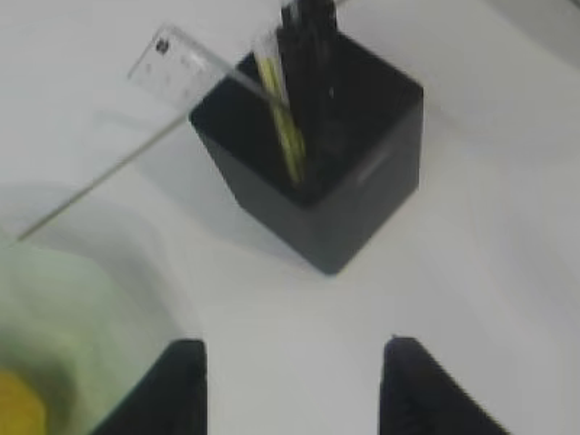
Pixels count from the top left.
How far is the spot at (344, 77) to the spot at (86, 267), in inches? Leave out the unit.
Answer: 6.2
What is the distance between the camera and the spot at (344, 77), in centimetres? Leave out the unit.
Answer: 30.2
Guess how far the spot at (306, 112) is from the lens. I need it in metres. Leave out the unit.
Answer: 0.298
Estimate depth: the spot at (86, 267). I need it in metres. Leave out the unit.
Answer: 0.349
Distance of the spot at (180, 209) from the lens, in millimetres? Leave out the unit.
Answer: 404
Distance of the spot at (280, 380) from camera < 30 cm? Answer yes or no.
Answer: No
